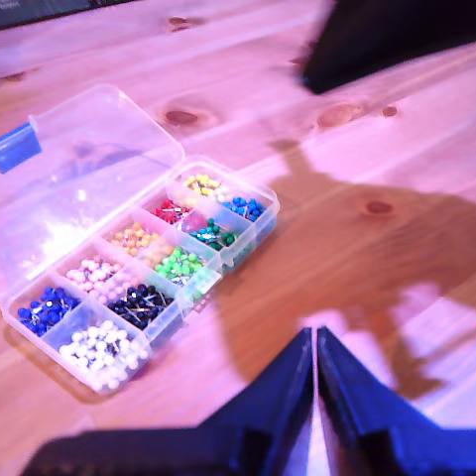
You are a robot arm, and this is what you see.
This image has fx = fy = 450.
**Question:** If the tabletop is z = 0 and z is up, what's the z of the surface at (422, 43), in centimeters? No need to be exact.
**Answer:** 11

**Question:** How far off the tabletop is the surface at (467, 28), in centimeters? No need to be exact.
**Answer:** 12

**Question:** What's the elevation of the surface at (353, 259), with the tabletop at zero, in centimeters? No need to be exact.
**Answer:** 0

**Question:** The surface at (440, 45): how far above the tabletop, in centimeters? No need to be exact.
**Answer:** 11

